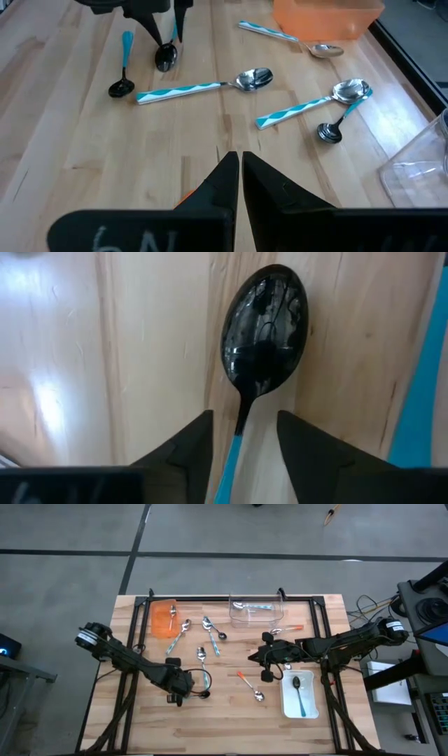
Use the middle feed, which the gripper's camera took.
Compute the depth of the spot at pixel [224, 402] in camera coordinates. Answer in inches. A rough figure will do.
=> 4 inches.
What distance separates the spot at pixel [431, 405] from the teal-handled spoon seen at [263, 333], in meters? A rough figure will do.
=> Close to 0.08 meters.
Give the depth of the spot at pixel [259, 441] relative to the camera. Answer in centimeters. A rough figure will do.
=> The depth is 11 centimeters.
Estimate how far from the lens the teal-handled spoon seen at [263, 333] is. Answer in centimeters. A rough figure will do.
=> It's roughly 8 centimeters from the lens.
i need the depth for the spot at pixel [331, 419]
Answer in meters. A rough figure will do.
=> Roughly 0.10 meters from the viewpoint.
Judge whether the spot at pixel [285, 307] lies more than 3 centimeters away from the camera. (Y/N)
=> Y
